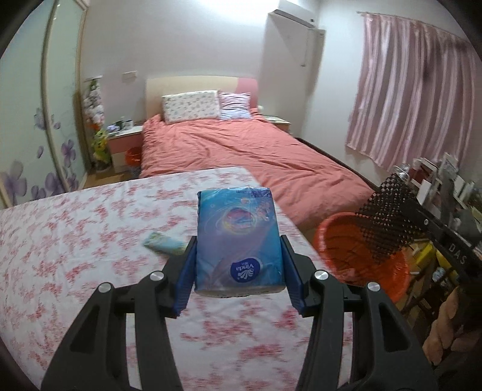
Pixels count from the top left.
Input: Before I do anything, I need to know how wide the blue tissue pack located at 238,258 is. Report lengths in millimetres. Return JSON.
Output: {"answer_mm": 45}
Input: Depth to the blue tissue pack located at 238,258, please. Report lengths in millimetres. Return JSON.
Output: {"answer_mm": 91}
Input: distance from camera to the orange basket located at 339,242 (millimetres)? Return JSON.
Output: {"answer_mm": 469}
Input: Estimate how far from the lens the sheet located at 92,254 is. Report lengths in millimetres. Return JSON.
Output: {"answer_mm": 245}
